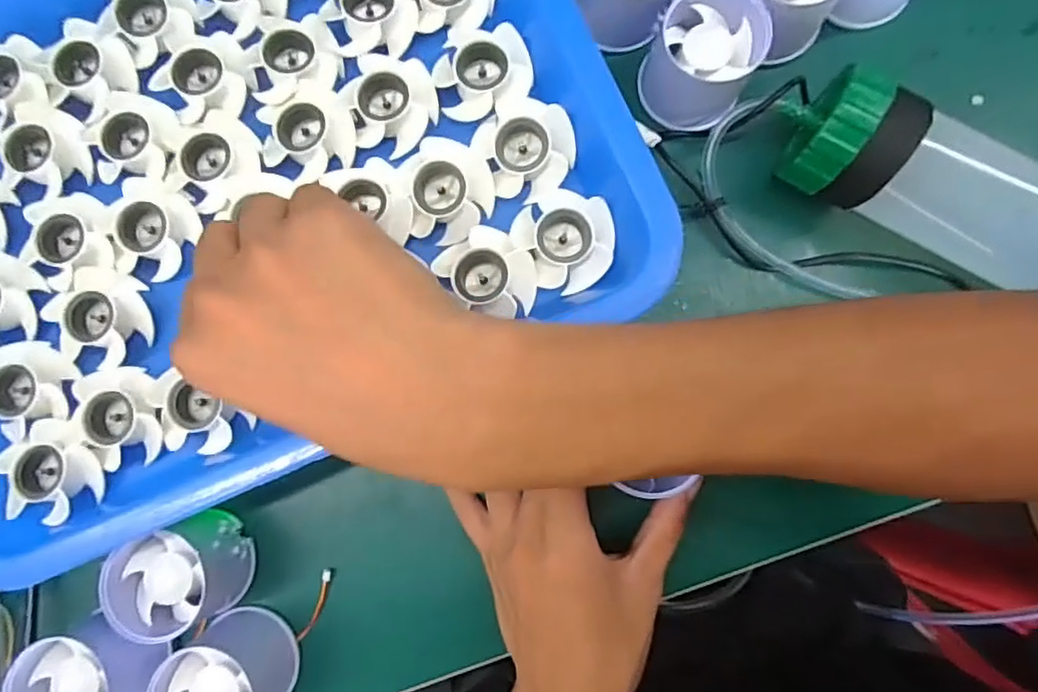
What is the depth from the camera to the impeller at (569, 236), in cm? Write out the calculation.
Edge pixels: (565, 189), (565, 297)
True span parallel to the image plane ≈ 4.6 cm
Span in the image = 297 - 189 = 108 px
Focal length ≈ 610 px
Distance = focal length × true span / span in the image = 610 × 4.6 / 108 = 26.0 cm
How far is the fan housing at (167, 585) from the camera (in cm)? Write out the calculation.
Edge pixels: (101, 613), (254, 545)
True span parallel to the image plane ≈ 8.5 cm
Span in the image = √((254 - 101)² + (613 - 545)²) = 167 px
Distance = focal length × true span / span in the image = 610 × 8.5 / 167 = 31.0 cm
